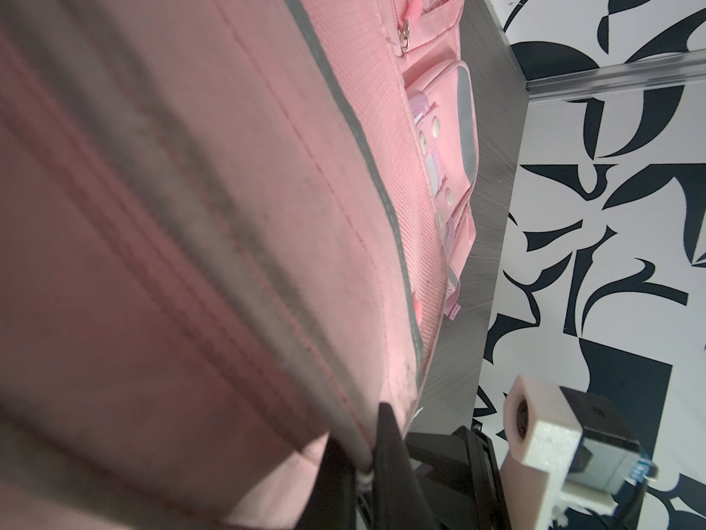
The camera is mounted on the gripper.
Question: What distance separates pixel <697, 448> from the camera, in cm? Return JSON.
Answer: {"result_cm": 48.7}

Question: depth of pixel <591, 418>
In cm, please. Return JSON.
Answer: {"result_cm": 13.1}

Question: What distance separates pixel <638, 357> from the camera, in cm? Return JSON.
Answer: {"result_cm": 53.5}

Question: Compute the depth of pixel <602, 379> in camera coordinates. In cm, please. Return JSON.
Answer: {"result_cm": 56.9}

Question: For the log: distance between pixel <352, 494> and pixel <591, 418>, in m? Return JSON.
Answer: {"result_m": 0.125}

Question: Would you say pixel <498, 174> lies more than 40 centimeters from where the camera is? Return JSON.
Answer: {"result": true}

